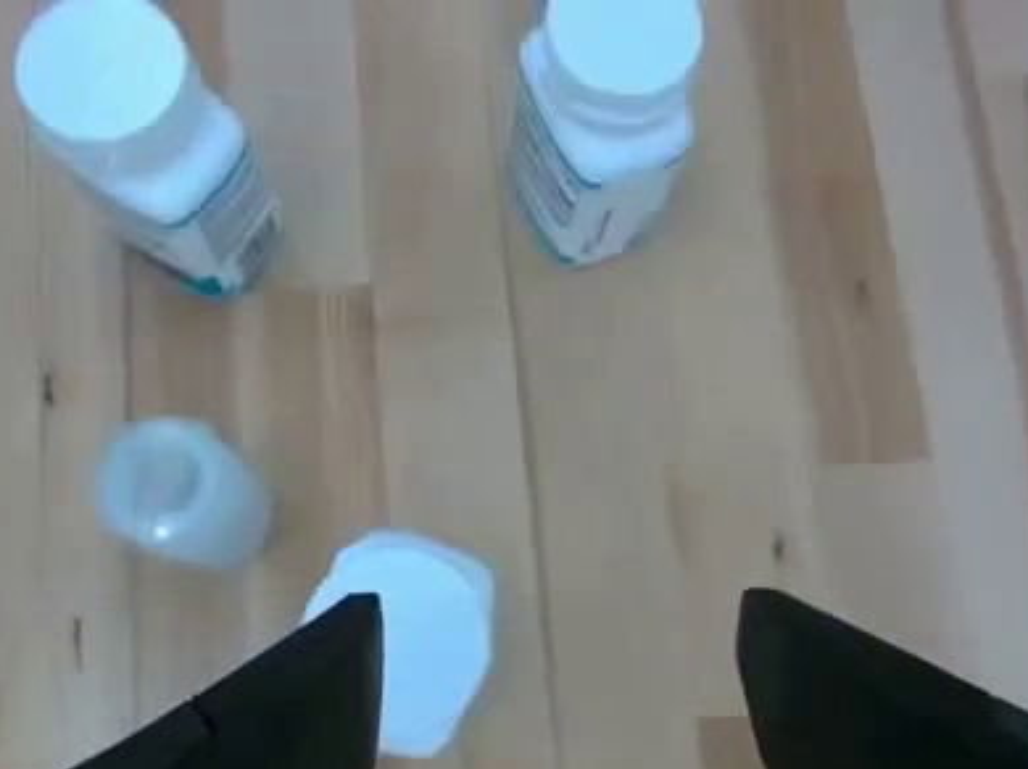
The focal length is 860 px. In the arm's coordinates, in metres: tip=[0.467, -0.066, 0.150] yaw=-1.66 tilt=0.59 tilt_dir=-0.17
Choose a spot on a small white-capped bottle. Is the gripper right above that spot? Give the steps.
Small white-capped bottle: at (409, 633)
Spot straight below the gripper: (490, 666)
Error right in the image: about -0.021 m
Error up in the image: about 0.004 m
Image right, in the arm's axes = (cos(yaw), sin(yaw)) = (cos(-1.66), sin(-1.66)) = (-0.089, -0.996)
Image up, in the arm's axes = (-sin(yaw), cos(yaw)) = (0.996, -0.089)
Move = error right * image right + error up * image up = -0.021 * (-0.089, -0.996) + 0.004 * (0.996, -0.089) = (0.006, 0.021) m
Goal = tip + move = (0.467, -0.066) + (0.006, 0.021) = (0.473, -0.045) m
Length of the move = sqrt(0.006^2 + 0.021^2) = 0.022 m
Lined up (within 0.02 m)? 0.022 >= 0.02, so no
